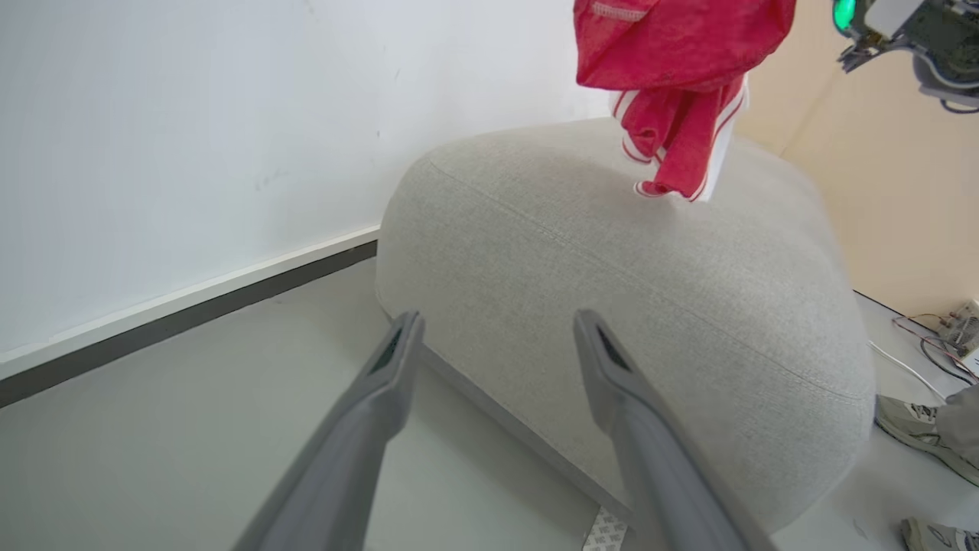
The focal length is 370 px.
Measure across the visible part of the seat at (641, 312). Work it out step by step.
Real size ≈ 53.0 cm
Opposite edges: (376, 259), (866, 358)
Size in pixels = √((866 − 376)² + (358 − 259)²) = 500 px
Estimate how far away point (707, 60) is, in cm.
24.9
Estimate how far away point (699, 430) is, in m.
0.317
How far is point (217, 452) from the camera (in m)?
0.424
